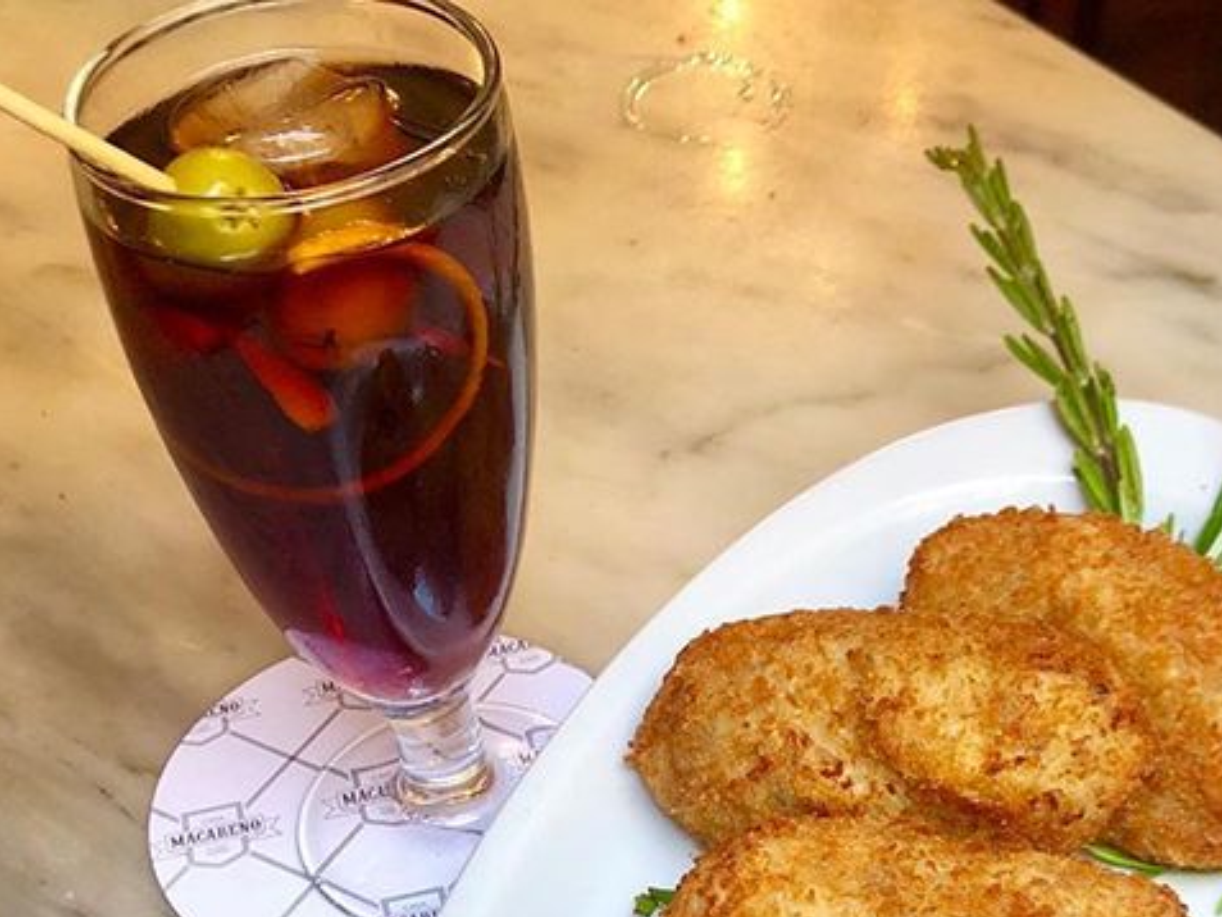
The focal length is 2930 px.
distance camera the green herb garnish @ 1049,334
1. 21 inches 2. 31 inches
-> 1
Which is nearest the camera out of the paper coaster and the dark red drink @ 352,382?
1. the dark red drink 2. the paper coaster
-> 1
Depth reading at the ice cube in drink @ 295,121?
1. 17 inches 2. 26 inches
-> 1
